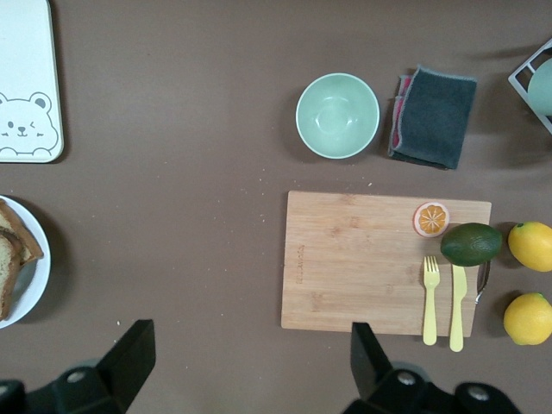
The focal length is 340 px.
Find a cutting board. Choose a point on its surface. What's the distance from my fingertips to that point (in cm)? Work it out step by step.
Where the fingertips would meet: pixel (256, 329), depth ~ 16.4 cm
Cutting board: pixel (355, 252), depth ~ 54.9 cm
Ahead = object depth - fingertip depth = 54.9 - 16.4 = 38.5 cm
Right of the fingertips ~ 13.8 cm
Down from the fingertips ~ 1.2 cm
Distance = sqrt(ahead**2 + right**2 + down**2) = sqrt(38.5**2 + 13.8**2 + 1.2**2) = 40.9 cm
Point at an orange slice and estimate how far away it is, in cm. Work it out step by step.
Location: (432, 216)
Edges: (413, 219), (449, 219)
Apparent span = 449 - 413 = 36 px
Actual span ~ 5.8 cm
Depth = focal length * actual span / apparent span = 340 * 5.8 / 36 = 54.8 cm
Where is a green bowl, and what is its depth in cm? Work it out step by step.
Location: (338, 109)
Edges: (337, 73), (337, 158)
Apparent span = 158 - 73 = 85 px
Actual span ~ 11.9 cm
Depth = focal length * actual span / apparent span = 340 * 11.9 / 85 = 47.6 cm
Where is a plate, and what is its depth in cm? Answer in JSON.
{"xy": [33, 276], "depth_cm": 55.9}
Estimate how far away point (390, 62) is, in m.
0.512
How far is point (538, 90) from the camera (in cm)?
46.2
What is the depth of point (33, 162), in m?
0.547
